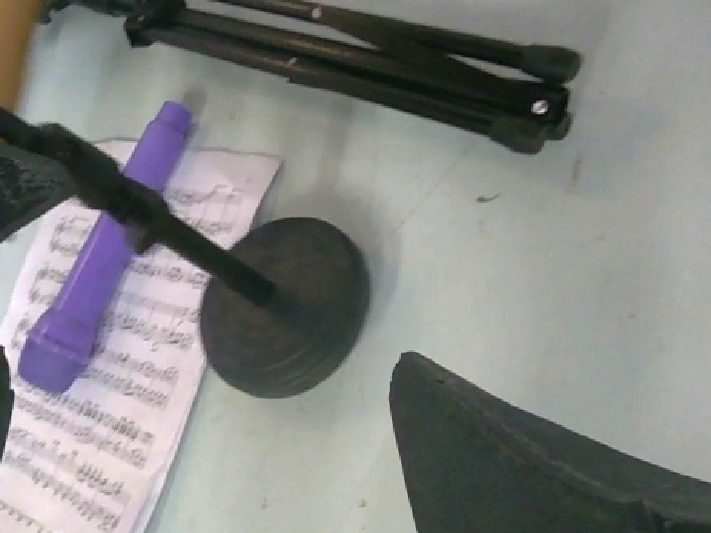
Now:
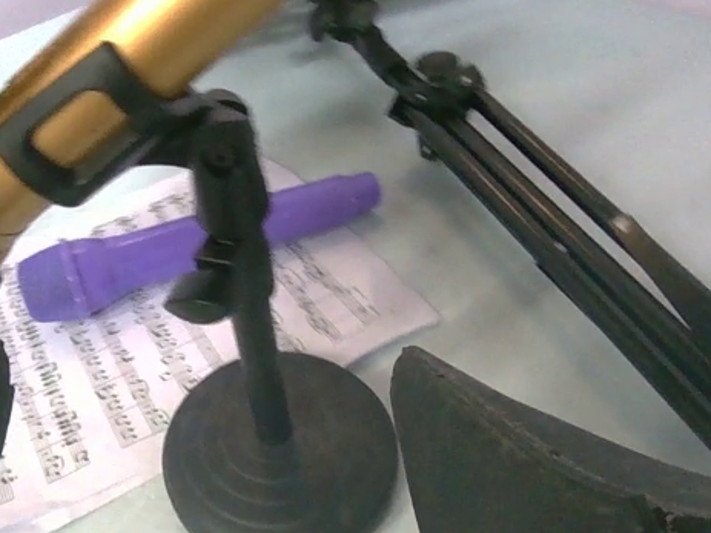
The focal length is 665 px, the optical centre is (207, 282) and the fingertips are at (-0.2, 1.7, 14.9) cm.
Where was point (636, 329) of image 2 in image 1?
[361, 79]
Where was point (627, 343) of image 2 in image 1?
[363, 91]
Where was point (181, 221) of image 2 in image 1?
[89, 242]
